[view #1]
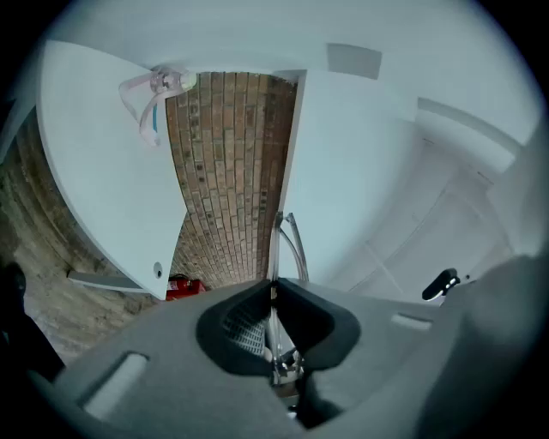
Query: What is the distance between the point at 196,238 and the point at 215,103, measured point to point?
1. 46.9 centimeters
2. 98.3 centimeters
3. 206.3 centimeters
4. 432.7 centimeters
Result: 2
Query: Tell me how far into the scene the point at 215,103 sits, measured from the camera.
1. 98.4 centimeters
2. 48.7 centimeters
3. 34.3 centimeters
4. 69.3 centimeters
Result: 2
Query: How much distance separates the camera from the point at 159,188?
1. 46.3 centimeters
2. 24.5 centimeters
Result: 1
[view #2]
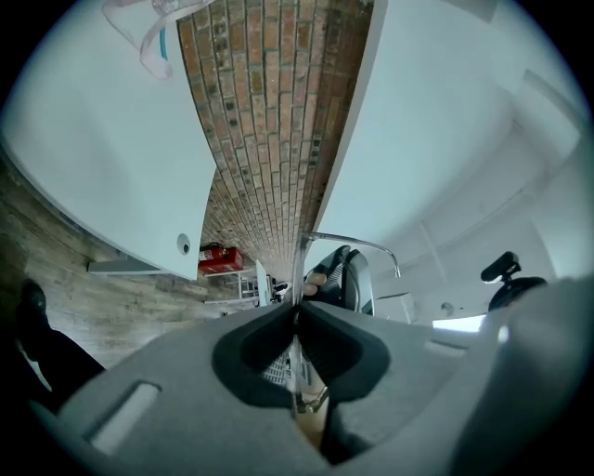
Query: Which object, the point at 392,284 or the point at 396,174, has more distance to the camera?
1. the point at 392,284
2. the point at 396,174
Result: 1
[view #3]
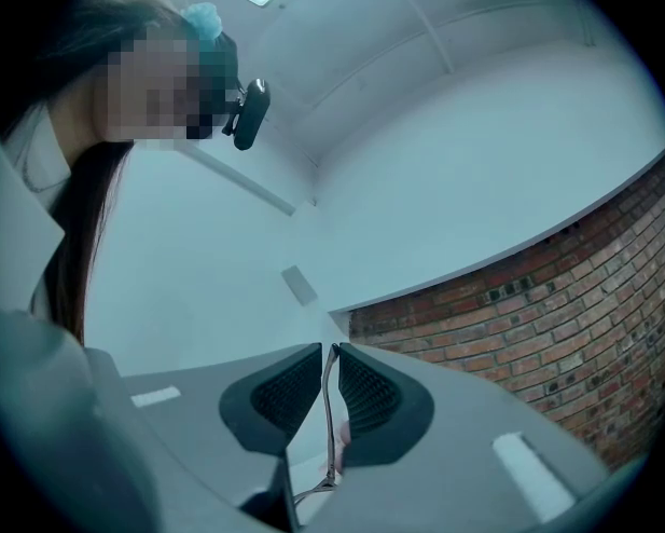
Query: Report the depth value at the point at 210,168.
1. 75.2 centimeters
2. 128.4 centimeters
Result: 1
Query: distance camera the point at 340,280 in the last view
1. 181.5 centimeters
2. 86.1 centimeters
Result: 2
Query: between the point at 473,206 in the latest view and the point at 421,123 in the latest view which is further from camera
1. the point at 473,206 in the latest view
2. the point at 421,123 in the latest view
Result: 2
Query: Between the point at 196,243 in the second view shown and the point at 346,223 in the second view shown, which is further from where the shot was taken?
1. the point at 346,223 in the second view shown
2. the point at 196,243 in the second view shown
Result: 1
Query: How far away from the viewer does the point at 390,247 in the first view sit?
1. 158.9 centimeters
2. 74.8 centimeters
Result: 1
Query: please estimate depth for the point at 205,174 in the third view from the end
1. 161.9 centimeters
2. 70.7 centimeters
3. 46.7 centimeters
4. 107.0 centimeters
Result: 2
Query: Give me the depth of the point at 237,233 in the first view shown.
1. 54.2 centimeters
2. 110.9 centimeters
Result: 2
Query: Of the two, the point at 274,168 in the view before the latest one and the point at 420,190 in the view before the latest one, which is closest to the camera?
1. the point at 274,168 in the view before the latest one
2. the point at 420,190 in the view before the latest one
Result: 1
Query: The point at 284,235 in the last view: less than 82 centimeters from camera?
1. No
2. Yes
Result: 1
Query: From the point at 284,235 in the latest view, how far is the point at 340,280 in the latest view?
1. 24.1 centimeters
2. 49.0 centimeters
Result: 2
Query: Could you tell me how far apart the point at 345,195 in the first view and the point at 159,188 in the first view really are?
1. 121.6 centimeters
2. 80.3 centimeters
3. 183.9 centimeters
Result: 1
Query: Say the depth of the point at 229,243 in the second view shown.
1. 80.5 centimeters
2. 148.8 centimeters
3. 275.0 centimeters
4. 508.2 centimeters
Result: 2
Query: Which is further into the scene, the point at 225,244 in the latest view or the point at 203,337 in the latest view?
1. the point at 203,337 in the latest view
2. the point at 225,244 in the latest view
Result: 2
